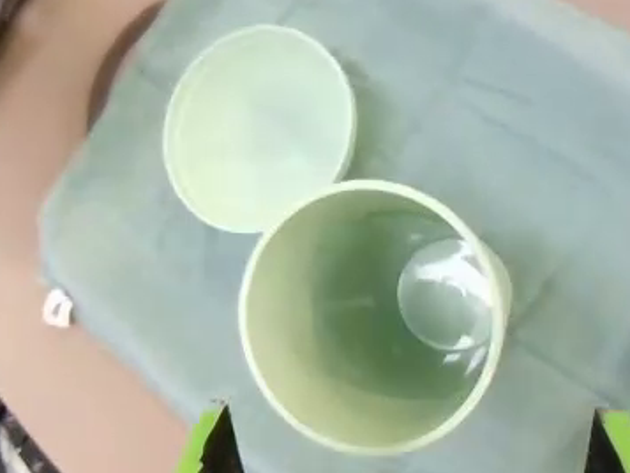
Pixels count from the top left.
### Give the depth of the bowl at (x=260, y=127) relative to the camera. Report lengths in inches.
The depth is 14.3 inches.

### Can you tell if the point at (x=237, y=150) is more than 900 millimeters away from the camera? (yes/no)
No

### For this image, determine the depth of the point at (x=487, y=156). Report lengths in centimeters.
33.3 centimeters, roughly.

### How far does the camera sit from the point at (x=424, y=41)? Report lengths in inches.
That's 13.5 inches.

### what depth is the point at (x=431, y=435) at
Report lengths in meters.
Estimated at 0.190 meters.

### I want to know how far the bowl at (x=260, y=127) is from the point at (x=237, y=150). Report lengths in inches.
About 0.7 inches, straight-line.

